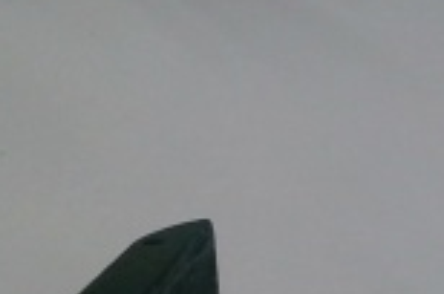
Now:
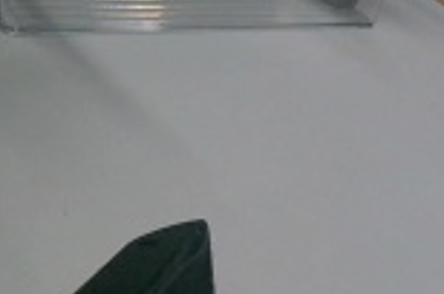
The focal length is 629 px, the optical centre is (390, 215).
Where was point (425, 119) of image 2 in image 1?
[402, 53]
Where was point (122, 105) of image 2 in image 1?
[72, 43]
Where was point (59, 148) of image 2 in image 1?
[0, 89]
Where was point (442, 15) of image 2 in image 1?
out of view
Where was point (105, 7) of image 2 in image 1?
out of view
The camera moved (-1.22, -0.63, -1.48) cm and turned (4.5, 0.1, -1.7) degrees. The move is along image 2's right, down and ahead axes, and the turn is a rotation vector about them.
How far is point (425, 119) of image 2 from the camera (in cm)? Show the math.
Same point in image 1: (402, 53)
Lens distortion: small
With the camera's turn undone = (402, 53) rotated by (-4.5, -0.1, 1.7) degrees = (405, 105)
Parallax in x = 405 − 425 = -20 px
Pixels from centre = 405 − 390 = 15 px
Depth = (focal length × move right − pixels from centre × move ahead) ÷ parallax = (629 × (-1.22) − 15 × (-1.48)) ÷ (-20) = (-767.38 − (-22.2)) ÷ (-20) = -745.18 ÷ (-20) = 37.3 cm
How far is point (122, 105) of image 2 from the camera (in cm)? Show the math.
Same point in image 1: (72, 43)
Lens distortion: small
With the camera's turn undone = (72, 43) rotated by (-4.5, -0.1, 1.7) degrees = (81, 86)
Parallax in x = 81 − 122 = -41 px
Pixels from centre = 81 − 390 = -309 px
Depth = (focal length × move right − pixels from centre × move ahead) ÷ parallax = (629 × (-1.22) − (-309) × (-1.48)) ÷ (-41) = (-767.38 − 457.32) ÷ (-41) = -1224.7 ÷ (-41) = 29.9 cm
